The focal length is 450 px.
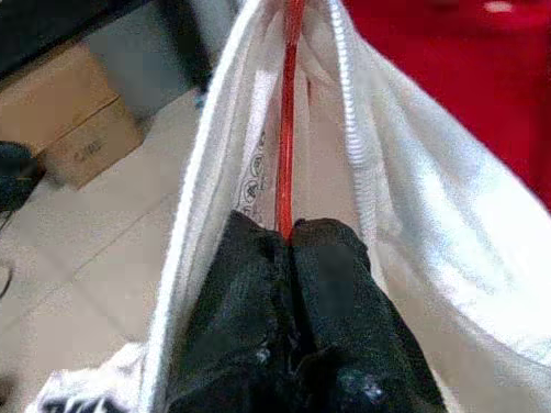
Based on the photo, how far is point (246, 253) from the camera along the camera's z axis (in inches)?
2.75

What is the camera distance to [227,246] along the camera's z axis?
73 millimetres

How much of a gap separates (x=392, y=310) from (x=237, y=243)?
26 mm

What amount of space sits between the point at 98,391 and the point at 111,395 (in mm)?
35

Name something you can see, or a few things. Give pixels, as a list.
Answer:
- red wire hanger (289, 87)

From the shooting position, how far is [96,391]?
943 millimetres

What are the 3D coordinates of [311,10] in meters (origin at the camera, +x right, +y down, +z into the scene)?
(0.009, -0.048, 0.105)

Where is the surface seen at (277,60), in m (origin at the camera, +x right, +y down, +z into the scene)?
(0.000, -0.035, 0.105)

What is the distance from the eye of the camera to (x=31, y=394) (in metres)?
0.99

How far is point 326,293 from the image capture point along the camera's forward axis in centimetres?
6.5

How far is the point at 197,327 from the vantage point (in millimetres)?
62

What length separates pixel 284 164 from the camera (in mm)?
110

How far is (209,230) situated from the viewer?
0.244 ft
